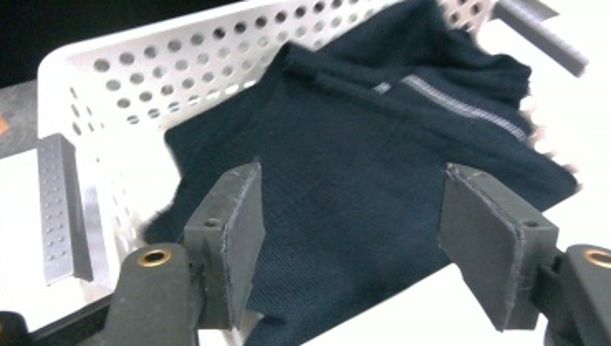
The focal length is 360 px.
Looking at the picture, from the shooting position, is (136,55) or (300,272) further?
(136,55)

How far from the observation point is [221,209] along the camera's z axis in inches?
3.21

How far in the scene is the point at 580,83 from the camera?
0.681ft

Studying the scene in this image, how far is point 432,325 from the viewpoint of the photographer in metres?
0.20

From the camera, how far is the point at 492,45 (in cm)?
26.1

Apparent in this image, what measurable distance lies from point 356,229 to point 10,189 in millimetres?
242

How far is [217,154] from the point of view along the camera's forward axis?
0.743ft

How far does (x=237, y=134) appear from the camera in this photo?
0.23m

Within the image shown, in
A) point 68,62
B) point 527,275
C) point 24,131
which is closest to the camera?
point 527,275

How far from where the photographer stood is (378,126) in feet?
0.76

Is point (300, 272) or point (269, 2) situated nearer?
point (300, 272)

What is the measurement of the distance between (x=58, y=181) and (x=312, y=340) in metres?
0.13

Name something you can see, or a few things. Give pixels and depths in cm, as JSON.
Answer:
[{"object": "single dark knit garment", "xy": [360, 158], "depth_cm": 21.9}]

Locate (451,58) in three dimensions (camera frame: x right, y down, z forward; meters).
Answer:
(0.105, -0.082, 0.251)

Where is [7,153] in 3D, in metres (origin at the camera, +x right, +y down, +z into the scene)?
(-0.884, -0.060, 1.099)

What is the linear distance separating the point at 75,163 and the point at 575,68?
0.925 ft

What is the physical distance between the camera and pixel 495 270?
7.9cm

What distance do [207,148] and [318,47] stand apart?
121mm
